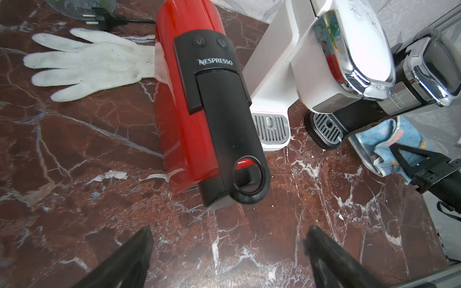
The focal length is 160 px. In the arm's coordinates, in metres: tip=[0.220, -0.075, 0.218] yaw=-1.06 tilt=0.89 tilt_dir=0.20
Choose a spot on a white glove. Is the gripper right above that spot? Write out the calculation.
White glove: at (92, 62)
Going straight down, the gripper lands at: (187, 217)
Error right in the picture ≈ -0.194 m
Error up in the picture ≈ 0.249 m
Picture right, in the arm's axes = (cos(yaw), sin(yaw)) = (cos(-1.06), sin(-1.06)) = (0.489, -0.872)
Picture up, in the arm's axes = (-sin(yaw), cos(yaw)) = (0.872, 0.489)
Move = error right × picture right + error up × picture up = -0.194 × (0.489, -0.872) + 0.249 × (0.872, 0.489) = (0.122, 0.291) m
Target = tip + move = (0.220, -0.075) + (0.122, 0.291) = (0.342, 0.216) m
Distance to move = √(0.122² + 0.291²) = 0.316 m
Lined up (within 0.02 m)? 0.316 ≥ 0.02, so no
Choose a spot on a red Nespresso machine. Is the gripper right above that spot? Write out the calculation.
Red Nespresso machine: at (199, 99)
Going straight down, the gripper lands at: (187, 217)
Error right in the picture ≈ -0.022 m (measured parallel to the ground, though from here the point appears right of the landing spot)
Error up in the picture ≈ 0.090 m
Picture right, in the arm's axes = (cos(yaw), sin(yaw)) = (cos(-1.06), sin(-1.06)) = (0.489, -0.872)
Picture up, in the arm's axes = (-sin(yaw), cos(yaw)) = (0.872, 0.489)
Move = error right × picture right + error up × picture up = -0.022 × (0.489, -0.872) + 0.090 × (0.872, 0.489) = (0.068, 0.063) m
Target = tip + move = (0.220, -0.075) + (0.068, 0.063) = (0.288, -0.012) m
Distance to move = √(0.068² + 0.063²) = 0.093 m
Lined up (within 0.02 m)? 0.093 ≥ 0.02, so no
